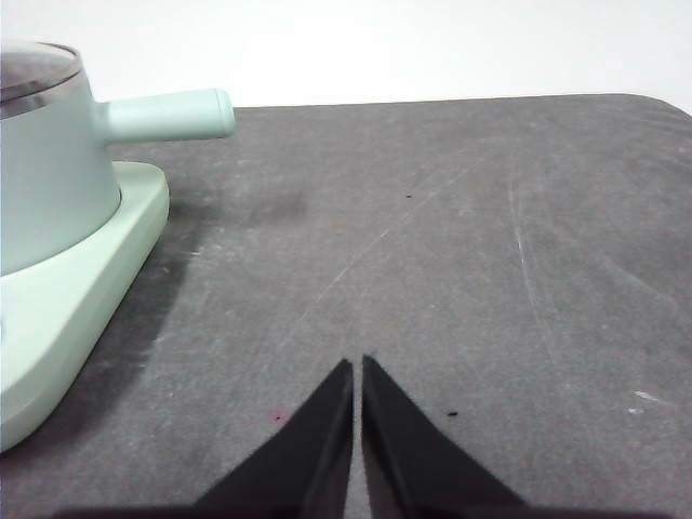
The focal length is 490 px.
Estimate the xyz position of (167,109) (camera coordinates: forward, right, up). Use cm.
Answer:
(30.6, -11.7, 9.3)

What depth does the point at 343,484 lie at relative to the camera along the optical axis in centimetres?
10.4

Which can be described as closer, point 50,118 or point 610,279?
point 50,118

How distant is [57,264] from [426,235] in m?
0.26

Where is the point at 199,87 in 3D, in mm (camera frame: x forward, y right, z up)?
(677, -215, 237)

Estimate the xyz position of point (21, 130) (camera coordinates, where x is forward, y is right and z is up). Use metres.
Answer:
(0.246, -0.168, 0.064)

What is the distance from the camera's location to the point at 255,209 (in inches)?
17.27

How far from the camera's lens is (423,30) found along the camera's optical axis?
2.101 feet

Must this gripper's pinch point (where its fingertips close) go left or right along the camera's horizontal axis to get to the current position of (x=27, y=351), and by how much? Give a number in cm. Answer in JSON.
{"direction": "left", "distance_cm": 14.6}

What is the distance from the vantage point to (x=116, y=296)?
0.29 metres

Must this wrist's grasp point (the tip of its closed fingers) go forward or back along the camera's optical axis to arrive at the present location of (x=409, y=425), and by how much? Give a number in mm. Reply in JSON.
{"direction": "back", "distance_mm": 36}

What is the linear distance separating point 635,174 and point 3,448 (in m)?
0.53

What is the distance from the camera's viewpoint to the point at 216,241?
39.4cm

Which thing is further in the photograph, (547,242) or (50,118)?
(547,242)

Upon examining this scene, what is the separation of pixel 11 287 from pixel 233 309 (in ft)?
0.40

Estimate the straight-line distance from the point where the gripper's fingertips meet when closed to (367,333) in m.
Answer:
0.18

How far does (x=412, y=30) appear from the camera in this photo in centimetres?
64.1

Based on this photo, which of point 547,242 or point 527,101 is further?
point 527,101

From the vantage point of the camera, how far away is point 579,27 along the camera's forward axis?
63.5 centimetres

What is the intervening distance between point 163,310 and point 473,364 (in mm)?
201

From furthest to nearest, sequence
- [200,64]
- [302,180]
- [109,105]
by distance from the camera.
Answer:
[200,64] → [302,180] → [109,105]

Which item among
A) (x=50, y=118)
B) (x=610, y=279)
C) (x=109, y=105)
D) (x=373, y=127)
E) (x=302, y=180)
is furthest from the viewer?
(x=373, y=127)

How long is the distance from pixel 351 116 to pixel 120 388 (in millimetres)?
480

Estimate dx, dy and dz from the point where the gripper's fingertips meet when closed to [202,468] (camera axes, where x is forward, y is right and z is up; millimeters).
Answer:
(105, -72, -69)

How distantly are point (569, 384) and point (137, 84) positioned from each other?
2.163 ft

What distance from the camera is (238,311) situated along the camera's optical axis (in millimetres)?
322

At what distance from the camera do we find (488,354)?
0.933ft
